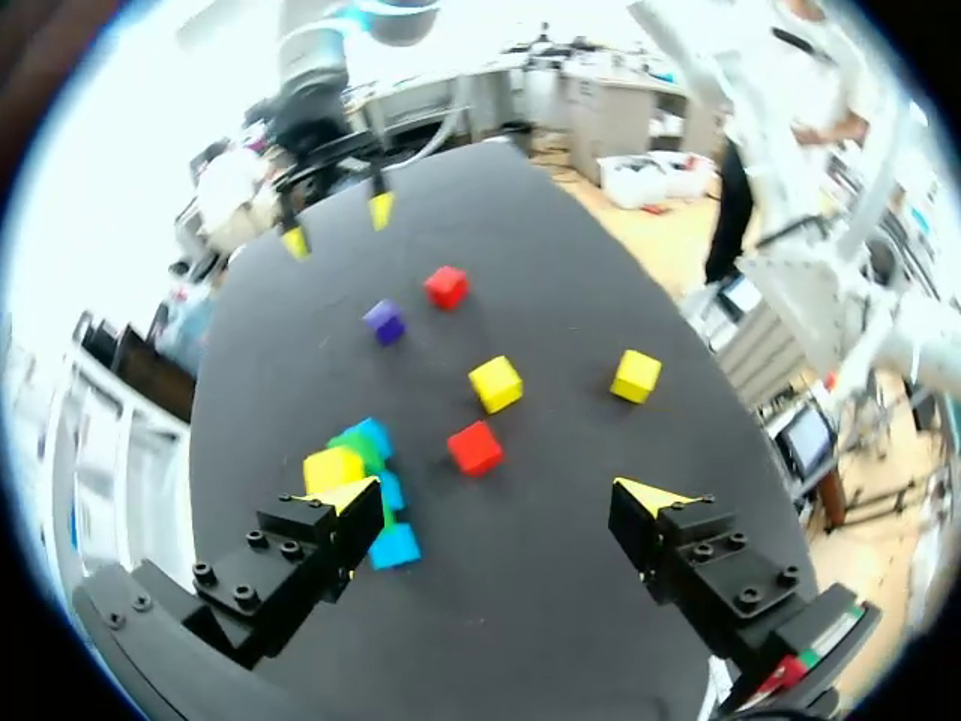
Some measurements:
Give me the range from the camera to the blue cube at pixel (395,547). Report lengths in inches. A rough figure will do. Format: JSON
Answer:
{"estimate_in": 8}
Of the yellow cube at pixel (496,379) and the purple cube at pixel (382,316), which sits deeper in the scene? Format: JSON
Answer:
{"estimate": "purple cube"}
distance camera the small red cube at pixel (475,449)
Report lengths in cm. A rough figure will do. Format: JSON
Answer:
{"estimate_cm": 24}
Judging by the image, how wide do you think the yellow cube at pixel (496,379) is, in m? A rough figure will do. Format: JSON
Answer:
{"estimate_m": 0.04}
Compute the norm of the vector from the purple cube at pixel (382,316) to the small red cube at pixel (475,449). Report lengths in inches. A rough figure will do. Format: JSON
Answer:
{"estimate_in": 7}
